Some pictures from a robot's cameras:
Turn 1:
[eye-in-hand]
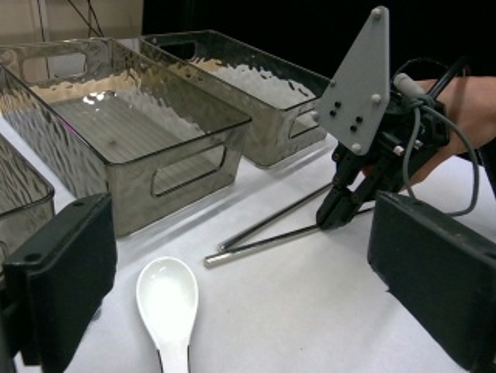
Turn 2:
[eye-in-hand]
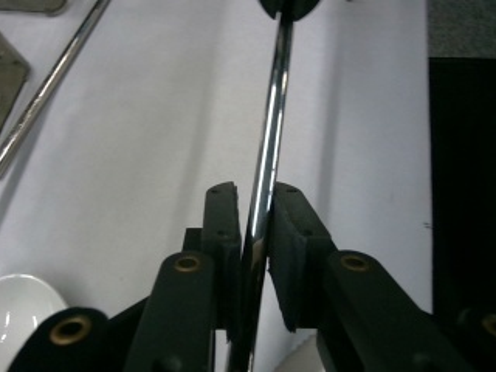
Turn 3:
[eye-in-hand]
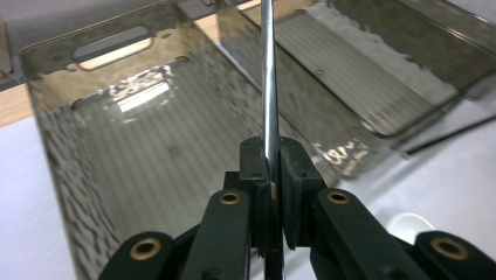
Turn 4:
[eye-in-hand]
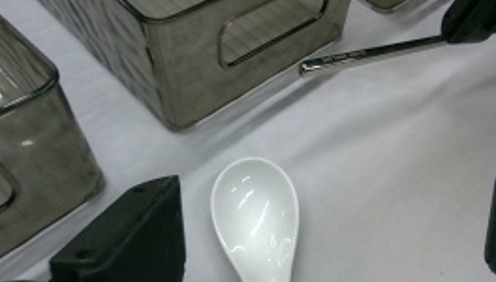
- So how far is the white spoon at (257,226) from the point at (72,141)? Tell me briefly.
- Around 3.6 in.
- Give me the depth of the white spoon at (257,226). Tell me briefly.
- 8.1 in.
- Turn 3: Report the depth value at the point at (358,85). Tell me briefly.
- 11.9 in from the camera.
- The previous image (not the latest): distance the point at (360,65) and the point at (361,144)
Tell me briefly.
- Approximately 6.8 in.
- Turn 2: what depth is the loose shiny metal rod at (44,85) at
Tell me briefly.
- Maybe 8.1 in.
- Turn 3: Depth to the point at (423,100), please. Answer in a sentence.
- That's 11.3 in.
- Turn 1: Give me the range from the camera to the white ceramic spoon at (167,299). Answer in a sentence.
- I'd say 9.2 in.
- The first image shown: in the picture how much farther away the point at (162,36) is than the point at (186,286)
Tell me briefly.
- About 9.9 in.
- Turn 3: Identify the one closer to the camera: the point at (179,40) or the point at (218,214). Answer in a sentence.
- The nearer one is the point at (218,214).
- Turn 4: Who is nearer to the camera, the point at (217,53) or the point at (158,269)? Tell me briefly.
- Going with the point at (158,269).
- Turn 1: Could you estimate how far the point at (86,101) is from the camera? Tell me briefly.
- Depth: 17.1 in.
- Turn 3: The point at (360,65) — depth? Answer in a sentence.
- Its depth is about 12.6 in.
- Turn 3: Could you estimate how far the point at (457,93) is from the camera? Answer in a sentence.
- It's roughly 7.6 in from the lens.
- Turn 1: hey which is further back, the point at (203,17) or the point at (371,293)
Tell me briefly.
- The point at (203,17).
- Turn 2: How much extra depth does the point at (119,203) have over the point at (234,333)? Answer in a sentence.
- The gap is 3.9 in.
